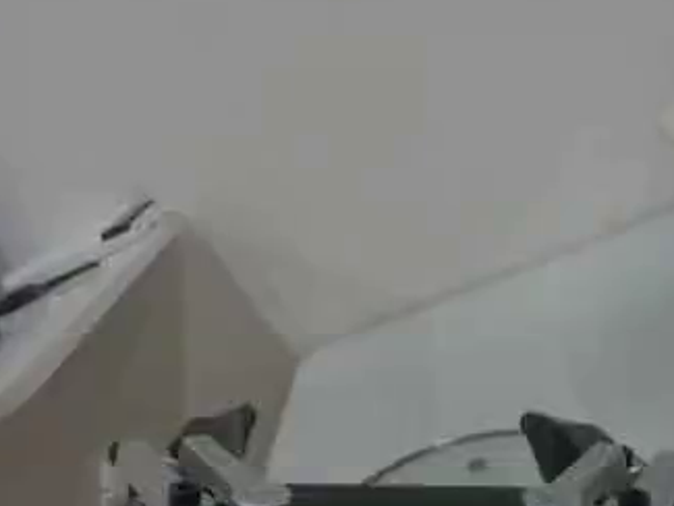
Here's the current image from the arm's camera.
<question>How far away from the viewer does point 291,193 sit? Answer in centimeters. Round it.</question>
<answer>74cm</answer>
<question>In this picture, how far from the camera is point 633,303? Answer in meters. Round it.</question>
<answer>0.58m</answer>
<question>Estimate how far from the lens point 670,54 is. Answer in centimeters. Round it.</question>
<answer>64cm</answer>
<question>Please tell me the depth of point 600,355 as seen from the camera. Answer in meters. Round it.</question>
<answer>0.54m</answer>
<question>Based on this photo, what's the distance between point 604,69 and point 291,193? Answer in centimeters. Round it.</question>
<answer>34cm</answer>
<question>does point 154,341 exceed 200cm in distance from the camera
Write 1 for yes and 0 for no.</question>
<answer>0</answer>
